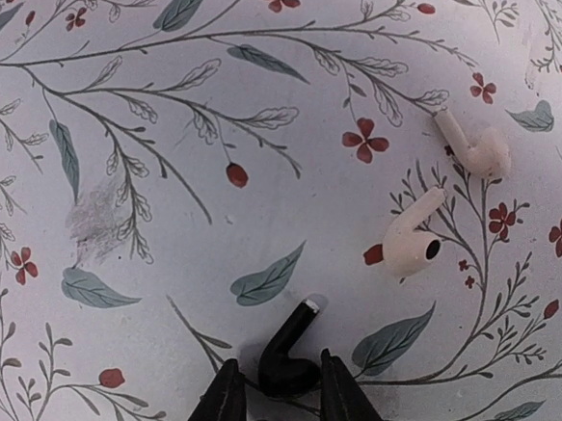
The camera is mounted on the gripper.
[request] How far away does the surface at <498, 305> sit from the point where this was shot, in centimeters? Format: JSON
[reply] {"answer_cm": 9.7}
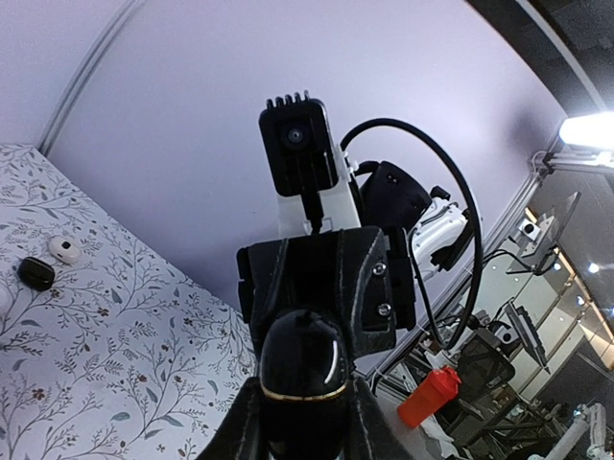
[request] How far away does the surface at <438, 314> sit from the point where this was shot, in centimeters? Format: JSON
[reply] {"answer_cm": 74.4}
